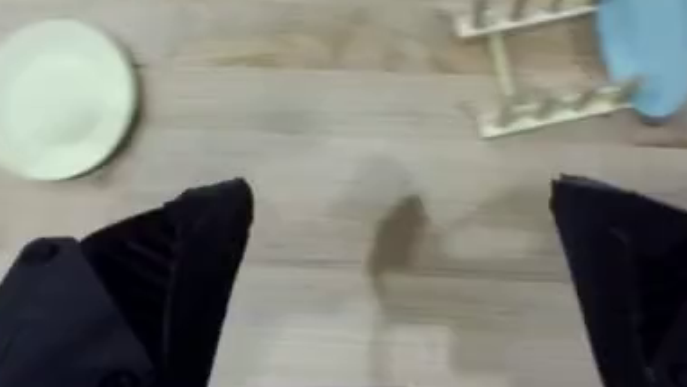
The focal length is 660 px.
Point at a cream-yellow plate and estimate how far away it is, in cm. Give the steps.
Pixel: (56, 94)
Edges: (55, 20), (55, 179)
Size in the image = 179 − 20 = 159 px
True size ≈ 11.3 cm
Distance = focal length × true size / size in the image = 660 × 11.3 / 159 = 46.9 cm
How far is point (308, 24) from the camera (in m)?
0.462
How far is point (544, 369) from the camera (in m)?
0.418
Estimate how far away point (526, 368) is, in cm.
41.9
